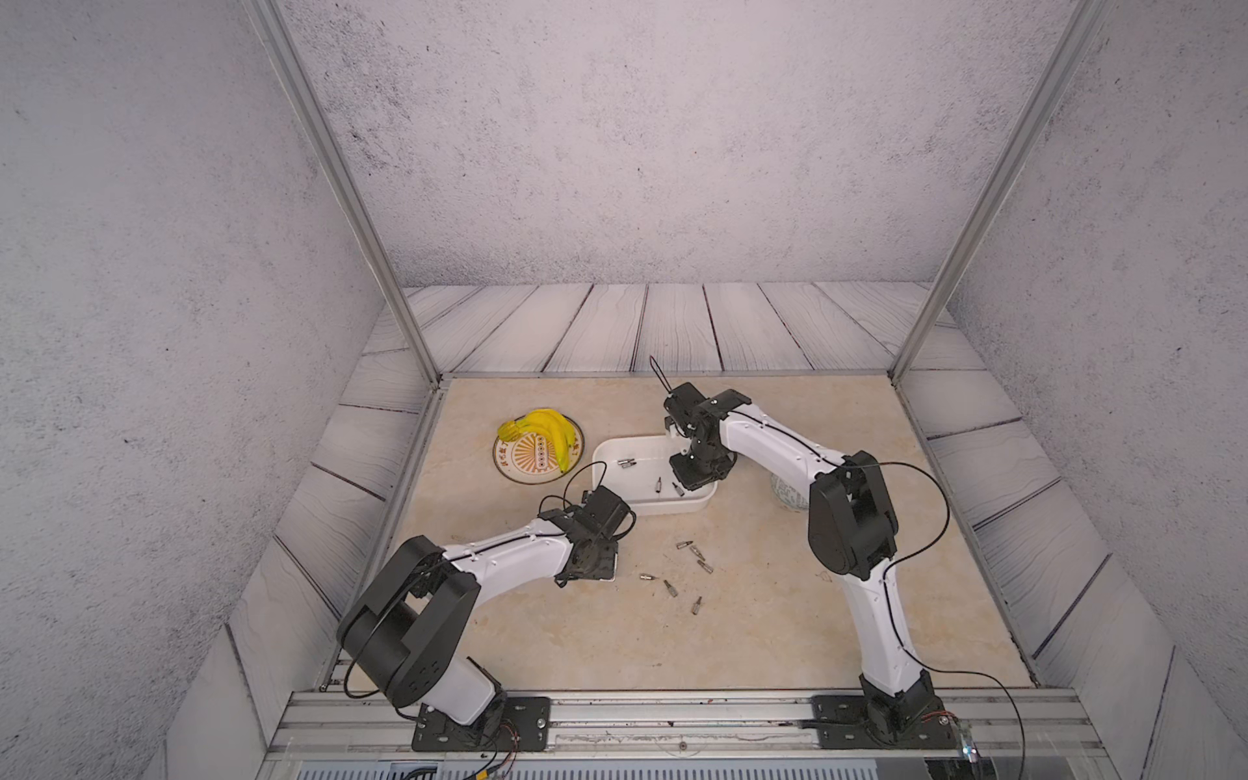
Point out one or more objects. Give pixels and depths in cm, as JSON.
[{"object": "patterned round plate", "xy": [530, 459], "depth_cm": 106.4}, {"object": "chrome bit upper pair", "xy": [707, 567], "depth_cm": 90.3}, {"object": "yellow banana bunch", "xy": [561, 433], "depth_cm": 103.3}]
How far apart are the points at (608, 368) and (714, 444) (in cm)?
58.4
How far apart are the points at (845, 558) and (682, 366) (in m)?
0.76
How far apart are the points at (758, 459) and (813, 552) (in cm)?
13.6
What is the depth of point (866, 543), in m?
0.58
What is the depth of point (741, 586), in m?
0.89
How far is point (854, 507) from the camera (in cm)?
60.8
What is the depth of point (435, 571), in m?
0.49
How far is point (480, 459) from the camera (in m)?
1.07
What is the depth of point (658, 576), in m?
0.90
